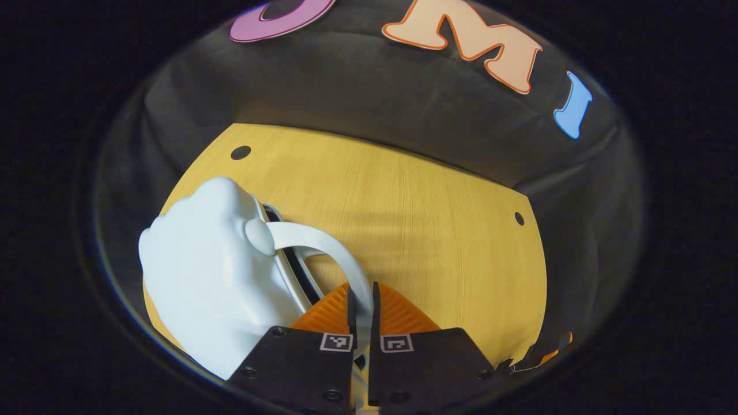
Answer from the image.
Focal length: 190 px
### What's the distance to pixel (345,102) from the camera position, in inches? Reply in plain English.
The distance from the camera to pixel (345,102) is 13.4 in.

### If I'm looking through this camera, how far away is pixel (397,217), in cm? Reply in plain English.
The distance from the camera to pixel (397,217) is 37.1 cm.

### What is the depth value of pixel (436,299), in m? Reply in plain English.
The camera sees pixel (436,299) at a depth of 0.296 m.

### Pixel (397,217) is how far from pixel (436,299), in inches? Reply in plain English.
The segment joining pixel (436,299) and pixel (397,217) has a length of 8.0 in.

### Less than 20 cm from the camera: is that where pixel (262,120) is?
Nope

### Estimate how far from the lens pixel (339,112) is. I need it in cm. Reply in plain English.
Seen from the camera, pixel (339,112) lies at a depth of 36.6 cm.

